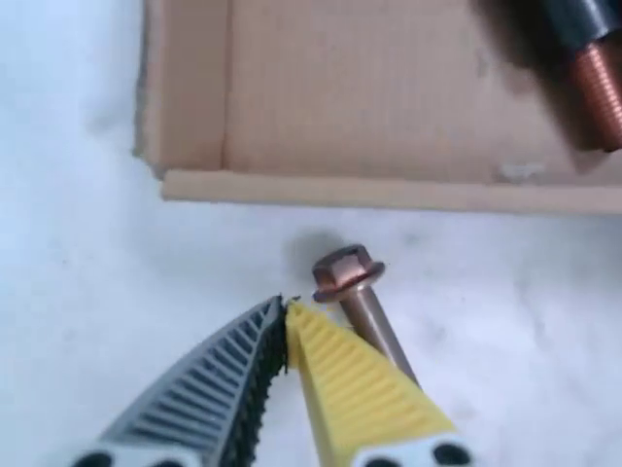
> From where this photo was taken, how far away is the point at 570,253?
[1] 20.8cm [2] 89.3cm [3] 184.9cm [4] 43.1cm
[1] 20.8cm
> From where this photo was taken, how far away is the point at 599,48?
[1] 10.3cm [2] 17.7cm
[2] 17.7cm
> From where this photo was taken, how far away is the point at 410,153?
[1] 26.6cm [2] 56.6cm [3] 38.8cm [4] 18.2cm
[4] 18.2cm
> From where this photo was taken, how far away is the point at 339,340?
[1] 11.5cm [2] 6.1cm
[1] 11.5cm
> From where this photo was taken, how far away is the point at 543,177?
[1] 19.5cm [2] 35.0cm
[1] 19.5cm
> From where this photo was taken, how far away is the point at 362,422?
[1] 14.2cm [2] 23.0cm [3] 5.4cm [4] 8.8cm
[4] 8.8cm
